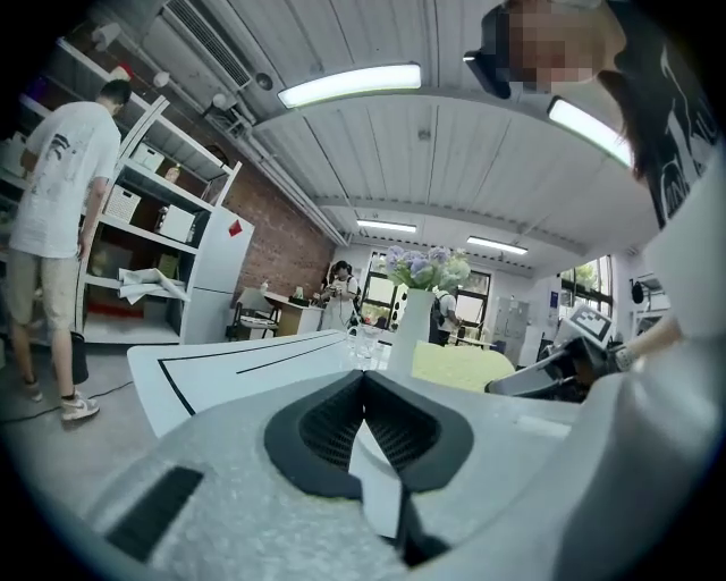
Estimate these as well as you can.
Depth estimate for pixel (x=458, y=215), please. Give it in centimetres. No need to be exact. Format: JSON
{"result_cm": 262}
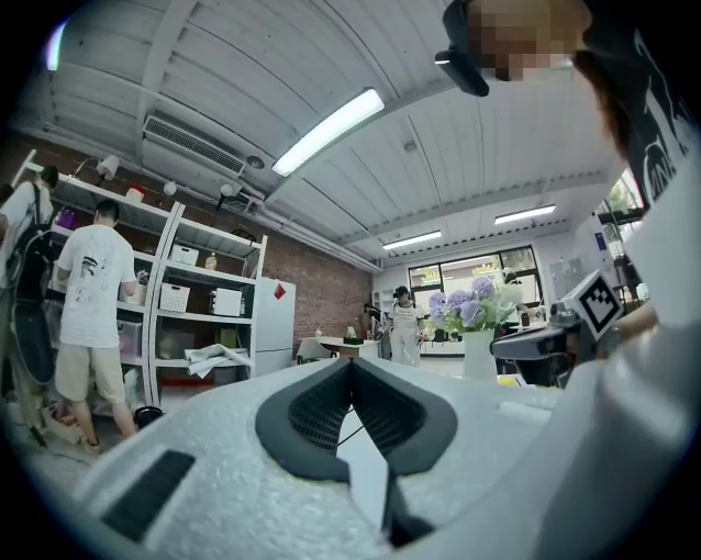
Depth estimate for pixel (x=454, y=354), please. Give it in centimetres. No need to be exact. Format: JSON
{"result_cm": 352}
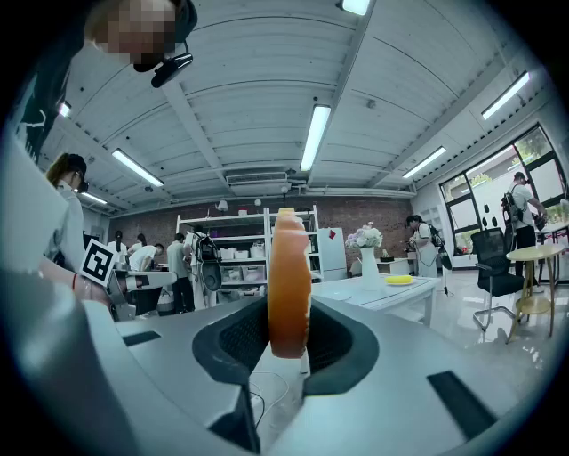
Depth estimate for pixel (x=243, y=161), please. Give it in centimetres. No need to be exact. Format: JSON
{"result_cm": 248}
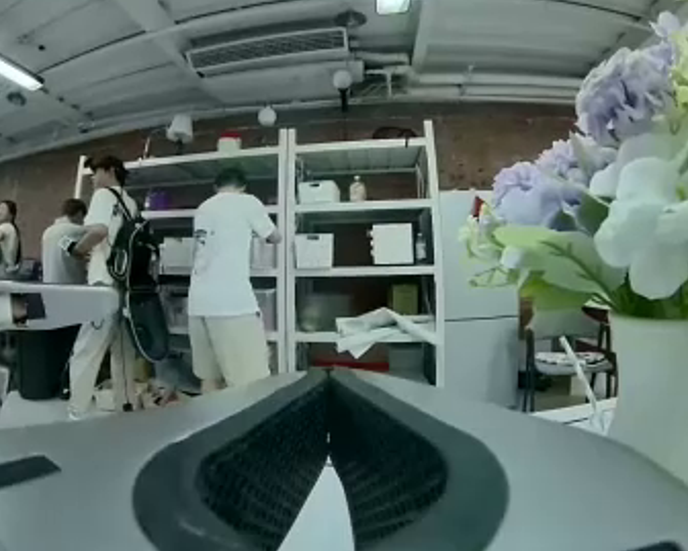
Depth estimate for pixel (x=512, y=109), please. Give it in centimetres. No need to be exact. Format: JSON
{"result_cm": 245}
